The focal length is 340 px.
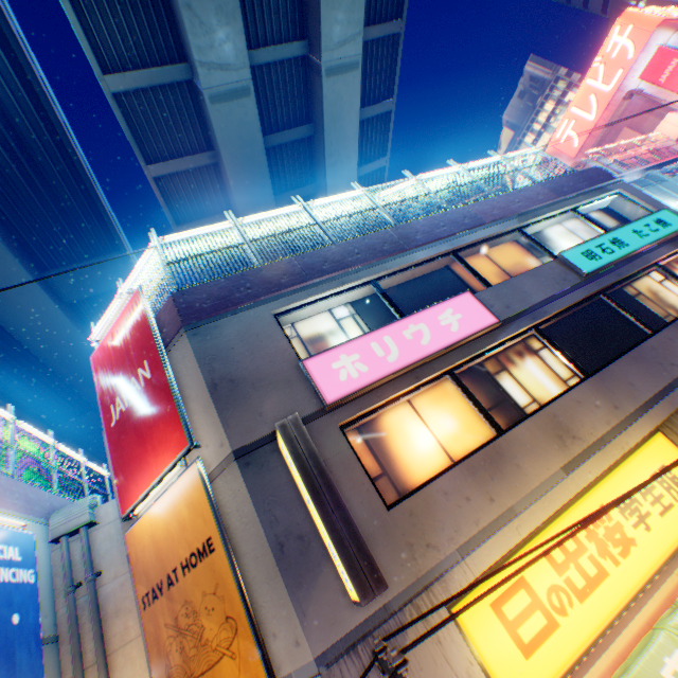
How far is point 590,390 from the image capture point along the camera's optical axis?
7098 millimetres

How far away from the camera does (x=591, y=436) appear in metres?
6.46

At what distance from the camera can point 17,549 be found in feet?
27.6

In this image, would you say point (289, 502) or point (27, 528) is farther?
point (27, 528)

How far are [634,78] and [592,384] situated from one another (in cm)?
4711

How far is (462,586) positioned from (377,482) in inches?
76.9

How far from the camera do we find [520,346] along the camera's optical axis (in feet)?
27.7

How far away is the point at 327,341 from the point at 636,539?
656 cm

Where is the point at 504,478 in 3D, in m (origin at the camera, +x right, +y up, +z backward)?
(2.87, -2.41, -5.86)

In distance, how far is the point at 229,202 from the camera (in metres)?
19.5

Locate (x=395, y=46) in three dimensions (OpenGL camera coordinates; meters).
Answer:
(2.99, 15.46, -17.89)

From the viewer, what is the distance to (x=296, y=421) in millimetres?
5223

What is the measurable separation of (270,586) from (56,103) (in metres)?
20.5

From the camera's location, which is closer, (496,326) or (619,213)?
(496,326)

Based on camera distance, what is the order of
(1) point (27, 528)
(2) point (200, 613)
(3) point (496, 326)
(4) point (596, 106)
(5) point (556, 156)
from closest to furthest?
(2) point (200, 613), (3) point (496, 326), (1) point (27, 528), (4) point (596, 106), (5) point (556, 156)

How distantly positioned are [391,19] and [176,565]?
76.6ft

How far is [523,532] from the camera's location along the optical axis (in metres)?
5.39

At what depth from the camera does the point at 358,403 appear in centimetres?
647

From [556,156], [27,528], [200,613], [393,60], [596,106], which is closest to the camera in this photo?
[200,613]

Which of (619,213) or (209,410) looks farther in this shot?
(619,213)

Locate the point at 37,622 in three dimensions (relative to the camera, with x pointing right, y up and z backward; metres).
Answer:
(-7.20, -6.77, -8.10)

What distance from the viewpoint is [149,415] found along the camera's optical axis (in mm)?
6926

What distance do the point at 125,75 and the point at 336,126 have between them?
9.33 meters
